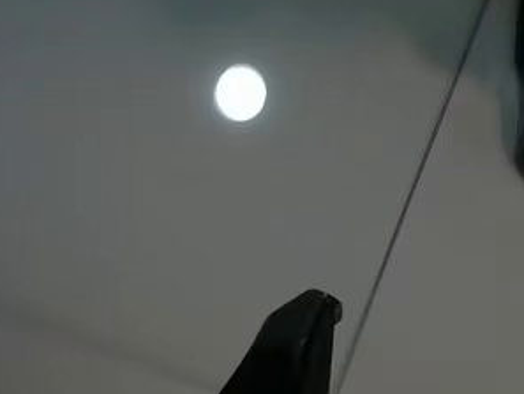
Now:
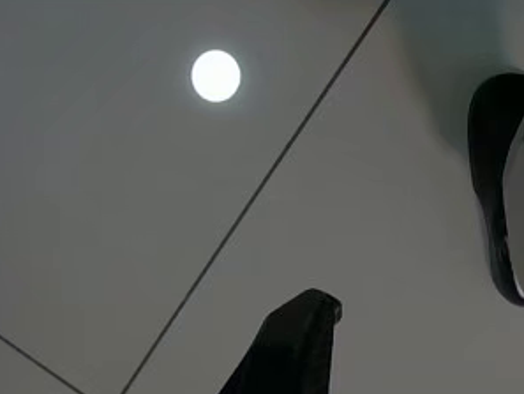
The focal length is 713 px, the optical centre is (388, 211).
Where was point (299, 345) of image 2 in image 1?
on the gripper
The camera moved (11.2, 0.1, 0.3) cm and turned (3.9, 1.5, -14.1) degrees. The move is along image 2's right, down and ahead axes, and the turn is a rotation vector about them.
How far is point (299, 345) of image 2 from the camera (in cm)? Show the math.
Same point in image 1: it moves with the camera, so can't triangulate
Depth by eye ≈ 8.7 cm
